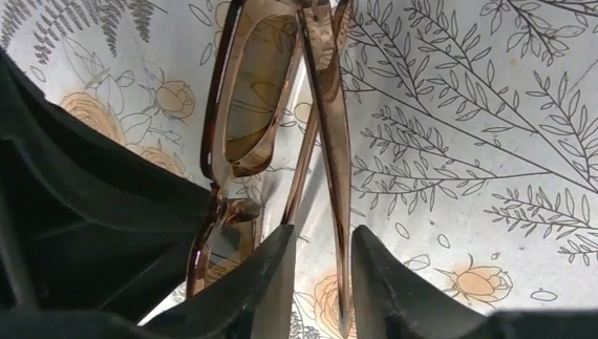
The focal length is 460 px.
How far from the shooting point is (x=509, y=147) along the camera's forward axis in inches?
5.57

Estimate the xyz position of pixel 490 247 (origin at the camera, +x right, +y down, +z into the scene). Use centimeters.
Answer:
(6.8, 2.8, 15.7)

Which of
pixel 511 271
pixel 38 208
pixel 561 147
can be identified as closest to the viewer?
pixel 38 208

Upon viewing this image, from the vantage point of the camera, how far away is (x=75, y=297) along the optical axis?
0.136 m

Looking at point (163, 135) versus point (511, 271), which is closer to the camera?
point (511, 271)

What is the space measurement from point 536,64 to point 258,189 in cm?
11.3

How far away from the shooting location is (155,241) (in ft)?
0.488

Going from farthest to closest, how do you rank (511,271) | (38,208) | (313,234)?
(313,234), (511,271), (38,208)

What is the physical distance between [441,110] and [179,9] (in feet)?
0.337

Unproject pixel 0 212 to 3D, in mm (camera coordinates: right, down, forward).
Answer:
(-58, 8, 91)

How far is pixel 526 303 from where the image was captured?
0.154 metres

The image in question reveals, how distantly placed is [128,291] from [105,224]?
47mm

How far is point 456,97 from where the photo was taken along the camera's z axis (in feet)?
0.468

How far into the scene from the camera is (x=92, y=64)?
201 millimetres

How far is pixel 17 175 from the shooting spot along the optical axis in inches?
3.94

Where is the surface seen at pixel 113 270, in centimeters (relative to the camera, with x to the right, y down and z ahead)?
(-5.7, 3.1, 14.2)

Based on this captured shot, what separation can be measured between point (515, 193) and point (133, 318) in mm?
137

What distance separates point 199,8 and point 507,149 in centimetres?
11.9

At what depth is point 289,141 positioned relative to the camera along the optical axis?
6.88 inches

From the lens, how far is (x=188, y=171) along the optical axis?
20.3cm

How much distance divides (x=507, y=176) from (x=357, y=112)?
55mm

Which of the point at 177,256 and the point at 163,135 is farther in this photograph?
the point at 163,135

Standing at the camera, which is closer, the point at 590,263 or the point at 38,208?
the point at 38,208
